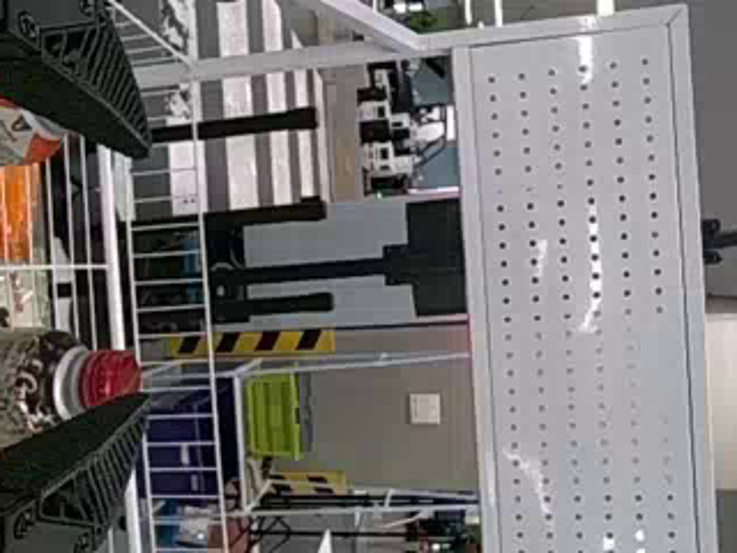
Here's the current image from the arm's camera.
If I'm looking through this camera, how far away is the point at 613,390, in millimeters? Maybe 433 mm.
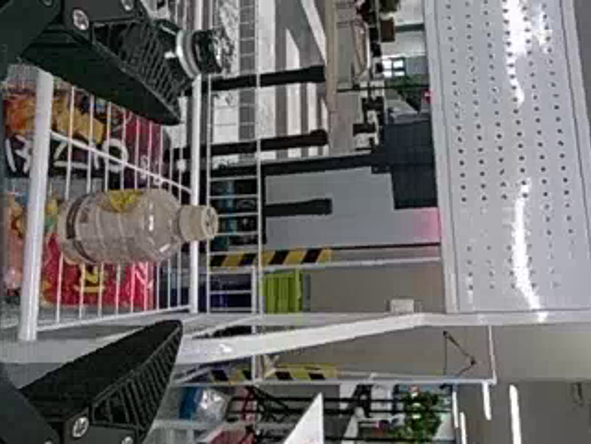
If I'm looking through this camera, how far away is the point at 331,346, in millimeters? Maybe 2138 mm.
